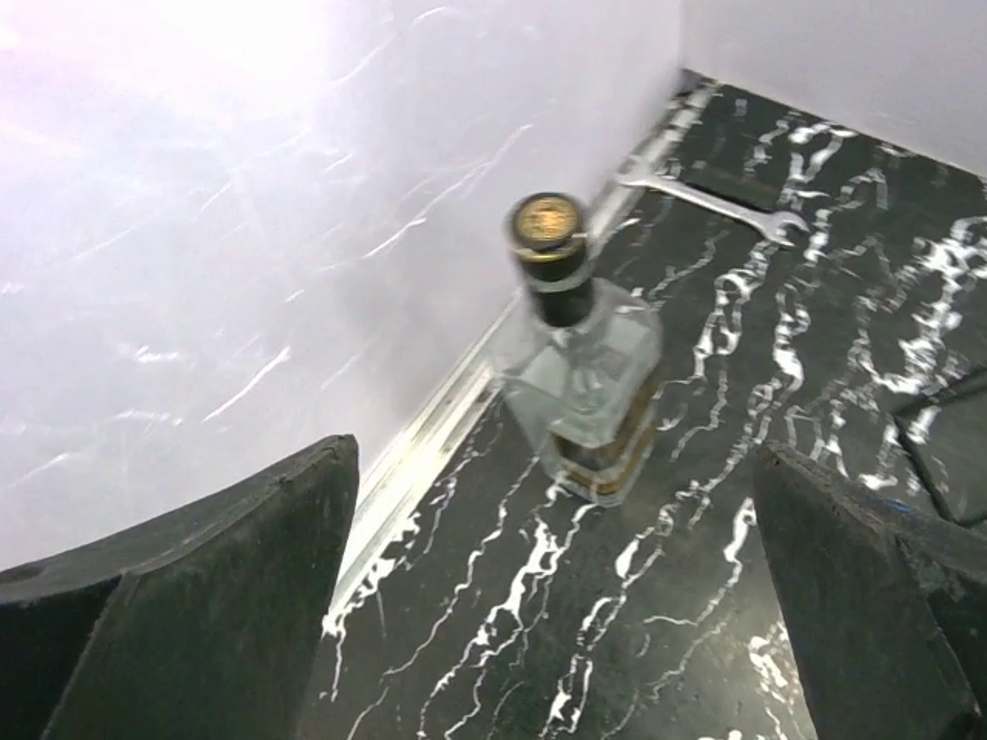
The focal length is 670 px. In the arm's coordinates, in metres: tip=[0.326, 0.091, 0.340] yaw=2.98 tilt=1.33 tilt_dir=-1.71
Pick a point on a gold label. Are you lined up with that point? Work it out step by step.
Gold label: pixel (545, 219)
Where the gripper would land if it went straight down: (607, 618)
Gap right in the picture ≈ -0.007 m
Gap up in the picture ≈ 0.100 m
Picture right, in the arm's axes = (cos(yaw), sin(yaw)) = (cos(2.98), sin(2.98)) = (-0.987, 0.161)
Picture up, in the arm's axes = (-sin(yaw), cos(yaw)) = (-0.161, -0.987)
Move = gap right × picture right + gap up × picture up = -0.007 × (-0.987, 0.161) + 0.100 × (-0.161, -0.987) = (-0.009, -0.100) m
Target = tip + move = (0.326, 0.091) + (-0.009, -0.100) = (0.317, -0.009) m
Length of the move = √((-0.009)² + (-0.100)²) = 0.100 m
Lined up (within 0.02 m)? 0.100 ≥ 0.02, so no
